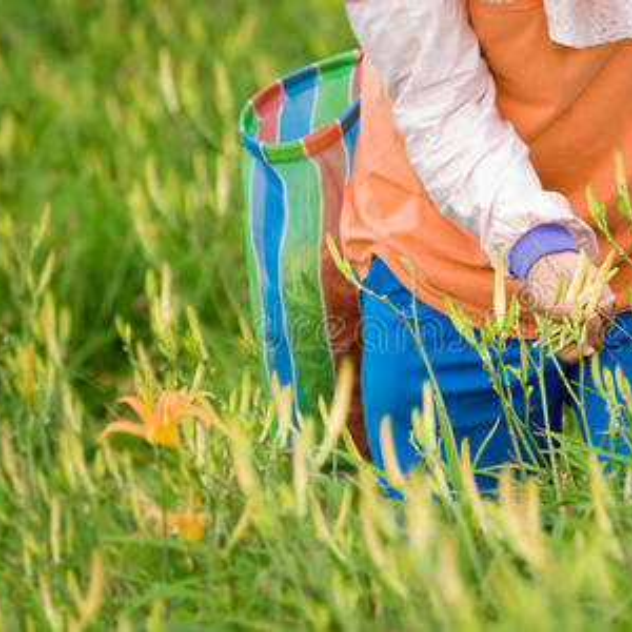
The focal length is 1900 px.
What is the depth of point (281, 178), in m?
2.25
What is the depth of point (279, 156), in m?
2.25
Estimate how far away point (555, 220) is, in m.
1.94
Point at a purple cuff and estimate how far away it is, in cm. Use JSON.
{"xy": [538, 247], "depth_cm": 193.3}
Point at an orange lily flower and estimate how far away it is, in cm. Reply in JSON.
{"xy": [161, 416], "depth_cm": 195.3}
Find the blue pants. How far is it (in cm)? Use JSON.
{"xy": [538, 390], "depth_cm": 218.3}
